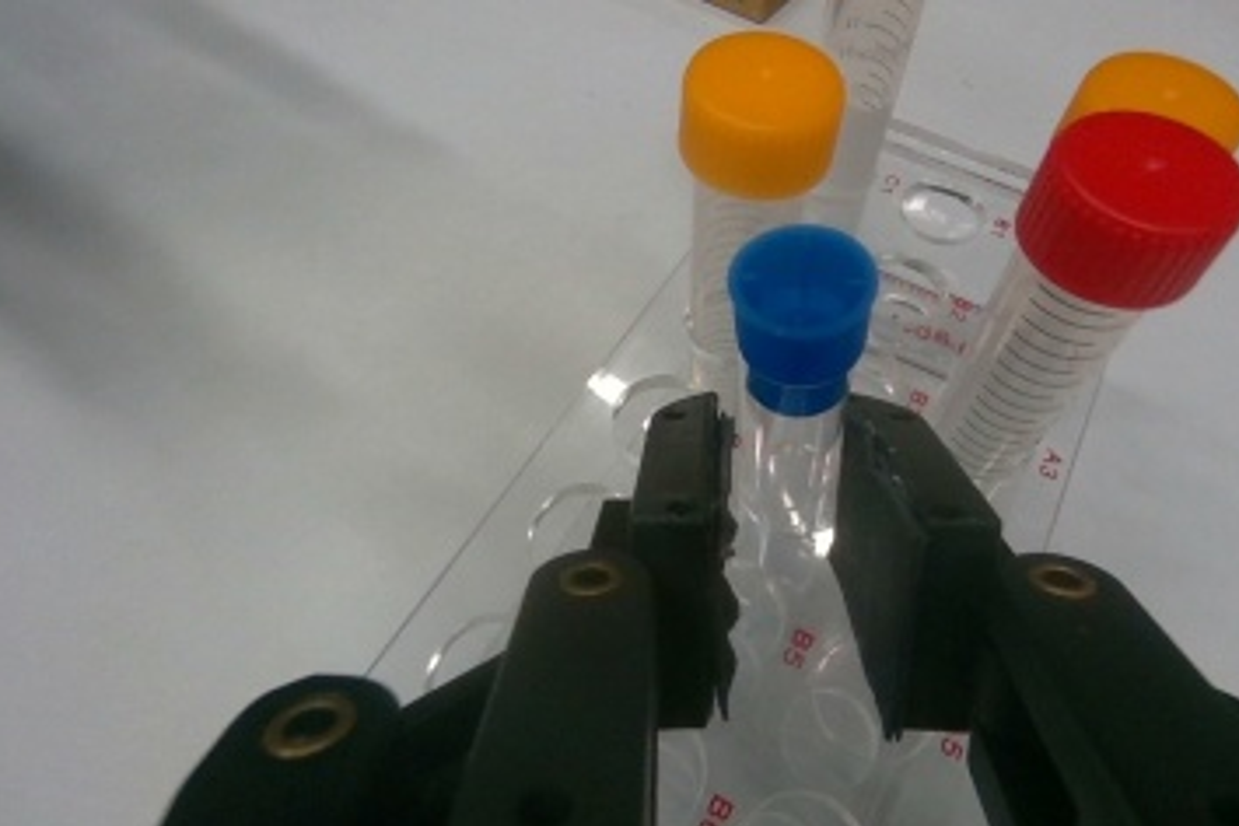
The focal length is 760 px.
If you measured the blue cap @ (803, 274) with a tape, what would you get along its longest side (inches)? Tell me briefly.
Looks like 0.8 inches.
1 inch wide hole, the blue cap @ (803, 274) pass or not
yes
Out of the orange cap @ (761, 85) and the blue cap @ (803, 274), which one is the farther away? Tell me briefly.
It's the orange cap.
